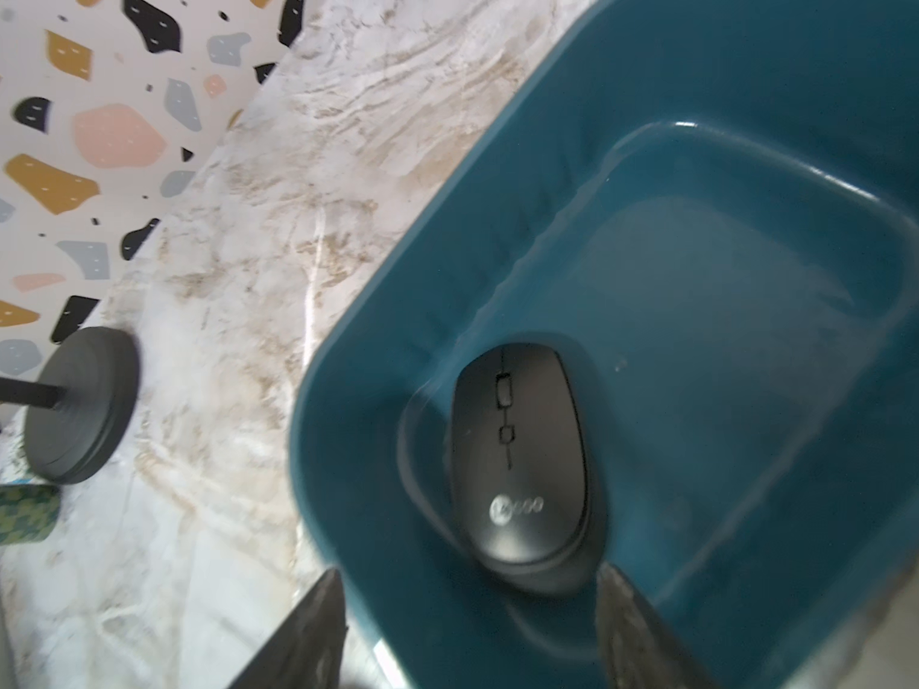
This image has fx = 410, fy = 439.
1. Looking at the picture, what's the actual width of the black mouse?
5.7 cm
2. How far is the black mouse from where the picture was taken?
15.2 cm
